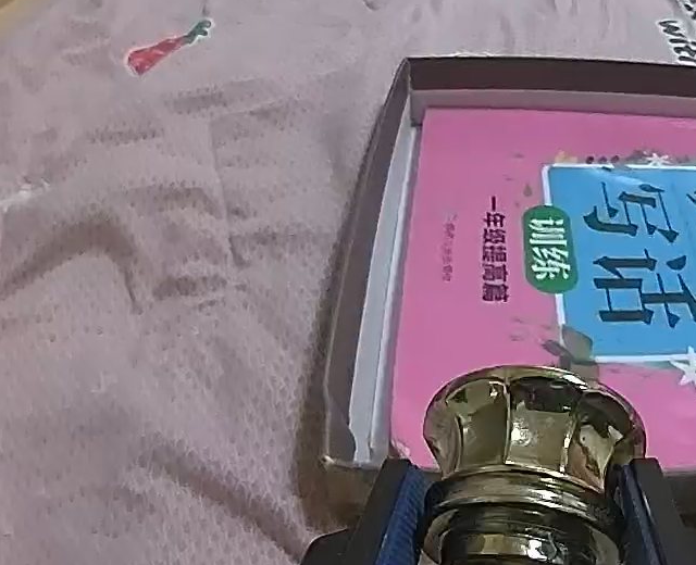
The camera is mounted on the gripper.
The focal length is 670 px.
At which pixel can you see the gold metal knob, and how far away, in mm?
<533, 468>, 99 millimeters
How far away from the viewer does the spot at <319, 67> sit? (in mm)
371
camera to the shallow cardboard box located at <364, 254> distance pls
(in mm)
240
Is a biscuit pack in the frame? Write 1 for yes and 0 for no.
0
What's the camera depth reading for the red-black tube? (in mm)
not found
